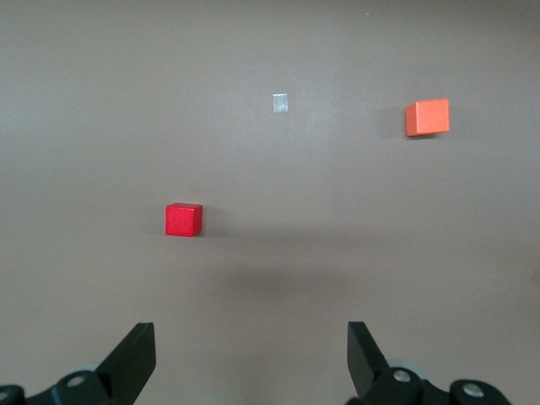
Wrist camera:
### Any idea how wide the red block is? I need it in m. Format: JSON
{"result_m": 0.064}

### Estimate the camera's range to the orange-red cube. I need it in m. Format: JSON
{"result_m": 0.501}

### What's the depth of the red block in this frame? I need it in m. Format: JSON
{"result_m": 0.533}

